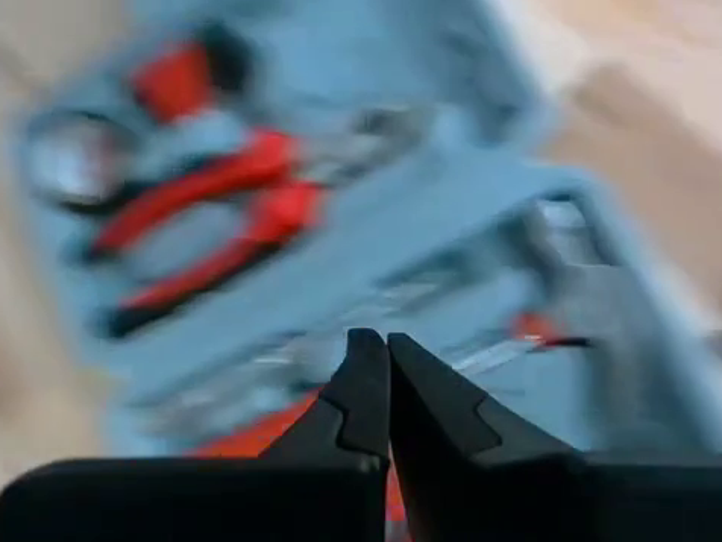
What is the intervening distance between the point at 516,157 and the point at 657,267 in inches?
2.50

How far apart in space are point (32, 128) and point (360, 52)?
172mm

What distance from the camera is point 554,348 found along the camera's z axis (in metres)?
0.184

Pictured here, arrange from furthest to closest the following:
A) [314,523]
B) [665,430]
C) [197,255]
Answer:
[197,255], [665,430], [314,523]

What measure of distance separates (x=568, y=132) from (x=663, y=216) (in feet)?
0.149

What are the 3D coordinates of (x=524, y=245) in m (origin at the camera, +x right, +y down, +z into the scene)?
(0.059, -0.009, 0.182)

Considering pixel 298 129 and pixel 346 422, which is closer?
pixel 346 422

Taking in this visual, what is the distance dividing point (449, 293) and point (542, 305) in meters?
0.035

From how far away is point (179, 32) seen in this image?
0.216 metres

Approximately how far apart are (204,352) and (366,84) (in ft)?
0.410

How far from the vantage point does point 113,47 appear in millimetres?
235

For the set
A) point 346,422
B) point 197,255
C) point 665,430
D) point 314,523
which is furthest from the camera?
point 197,255

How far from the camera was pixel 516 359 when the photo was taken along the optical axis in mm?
186

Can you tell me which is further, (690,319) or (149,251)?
(149,251)

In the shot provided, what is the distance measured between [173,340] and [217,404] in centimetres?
3.1

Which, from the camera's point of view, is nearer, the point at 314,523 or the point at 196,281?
the point at 314,523

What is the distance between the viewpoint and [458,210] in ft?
0.605

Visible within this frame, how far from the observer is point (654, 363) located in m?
0.176

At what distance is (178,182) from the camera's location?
8.19 inches

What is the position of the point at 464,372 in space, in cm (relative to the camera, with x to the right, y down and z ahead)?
(3.9, 3.9, 18.8)

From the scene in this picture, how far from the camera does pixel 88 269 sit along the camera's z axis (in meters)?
0.215

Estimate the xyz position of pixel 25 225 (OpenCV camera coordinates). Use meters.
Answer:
(-0.169, -0.023, 0.239)

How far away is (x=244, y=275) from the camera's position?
0.640 feet
